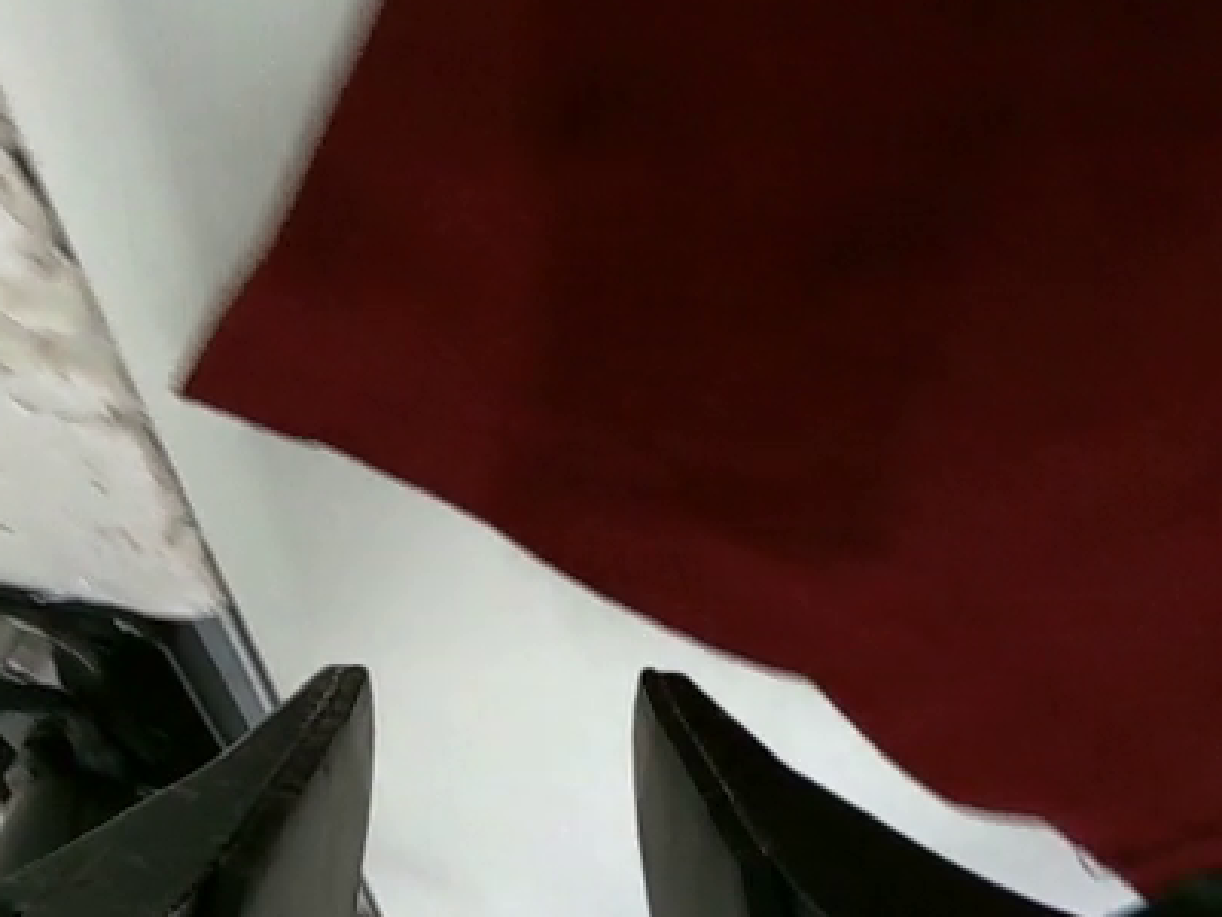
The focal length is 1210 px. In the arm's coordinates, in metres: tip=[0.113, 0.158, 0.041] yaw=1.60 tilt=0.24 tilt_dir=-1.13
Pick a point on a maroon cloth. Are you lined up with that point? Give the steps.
Maroon cloth: pixel (906, 230)
Where the gripper would land: (554, 475)
Gap right in the picture ~ 0.036 m
Gap up in the picture ~ 0.051 m
Picture right, in the arm's axes = (cos(yaw), sin(yaw)) = (cos(1.60), sin(1.60)) = (-0.029, 1.000)
Picture up, in the arm's axes = (-sin(yaw), cos(yaw)) = (-1.000, -0.029)
Move = gap right * picture right + gap up * picture up = 0.036 * (-0.029, 1.000) + 0.051 * (-1.000, -0.029) = (-0.052, 0.035) m
New position = tip + move = (0.113, 0.158) + (-0.052, 0.035) = (0.061, 0.193) m
Distance to move = sqrt((-0.052)**2 + 0.035**2) = 0.063 m
Lined up (within 0.02 m)? 0.063 >= 0.02, so no
